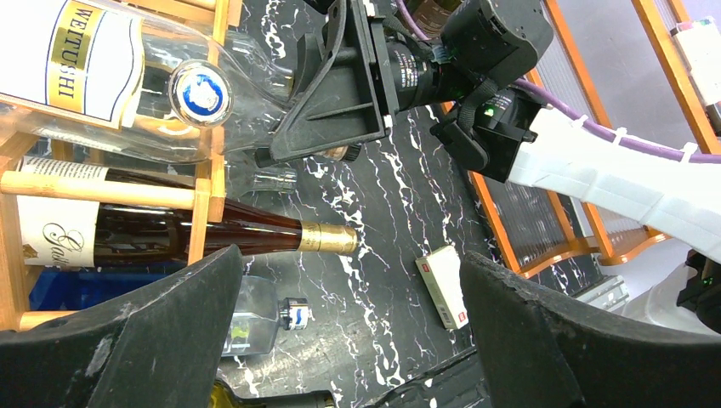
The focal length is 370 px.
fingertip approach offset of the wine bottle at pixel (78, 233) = 59mm
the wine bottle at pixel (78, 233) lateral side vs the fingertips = Left
